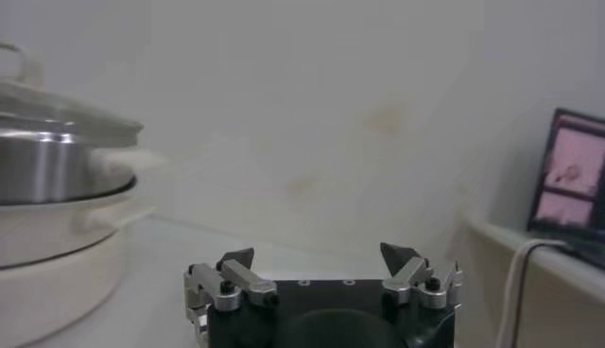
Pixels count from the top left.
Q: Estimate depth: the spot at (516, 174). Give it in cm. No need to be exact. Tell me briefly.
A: 70 cm, roughly.
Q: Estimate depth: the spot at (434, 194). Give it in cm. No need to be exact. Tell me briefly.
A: 70 cm, roughly.
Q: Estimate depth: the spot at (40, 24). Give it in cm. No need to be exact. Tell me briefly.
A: 63 cm, roughly.
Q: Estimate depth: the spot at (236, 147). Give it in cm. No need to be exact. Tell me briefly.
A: 68 cm, roughly.
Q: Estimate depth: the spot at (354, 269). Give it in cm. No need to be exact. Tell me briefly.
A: 64 cm, roughly.
